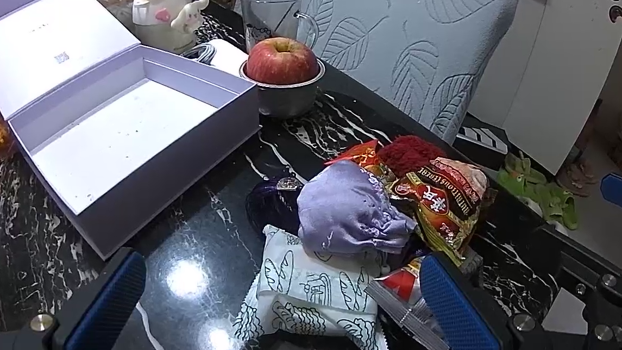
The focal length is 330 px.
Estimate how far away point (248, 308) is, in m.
0.192
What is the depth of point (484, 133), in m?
1.357
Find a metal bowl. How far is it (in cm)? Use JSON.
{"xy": [287, 101], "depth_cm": 36.0}
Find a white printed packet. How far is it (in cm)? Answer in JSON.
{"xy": [314, 298], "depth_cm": 18.8}
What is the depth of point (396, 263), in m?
0.206
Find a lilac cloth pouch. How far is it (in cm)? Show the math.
Position in the image: (346, 211)
Edges: (313, 254), (384, 189)
Span in the image = sqrt((384 - 313)^2 + (254 - 189)^2) = 96 px
Physical span: about 5.9 cm
Depth = focal length * physical span / span in the image = 330 * 5.9 / 96 = 20.3 cm
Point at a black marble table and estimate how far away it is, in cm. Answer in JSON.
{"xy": [183, 330], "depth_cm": 20.8}
